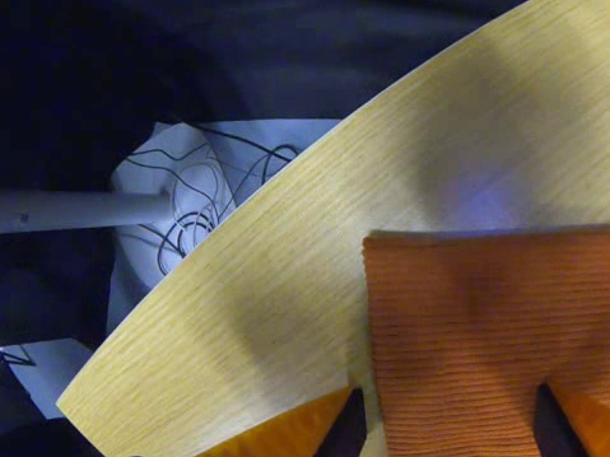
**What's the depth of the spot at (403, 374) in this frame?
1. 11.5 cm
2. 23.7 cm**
1

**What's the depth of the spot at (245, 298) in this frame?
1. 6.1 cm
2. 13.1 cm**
2

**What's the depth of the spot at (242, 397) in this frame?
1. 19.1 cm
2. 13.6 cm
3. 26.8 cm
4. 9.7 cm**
2

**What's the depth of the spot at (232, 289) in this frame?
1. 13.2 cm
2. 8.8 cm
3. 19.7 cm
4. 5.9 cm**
1

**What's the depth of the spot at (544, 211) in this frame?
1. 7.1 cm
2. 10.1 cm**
2

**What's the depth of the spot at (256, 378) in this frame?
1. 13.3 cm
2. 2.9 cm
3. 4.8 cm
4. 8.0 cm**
1

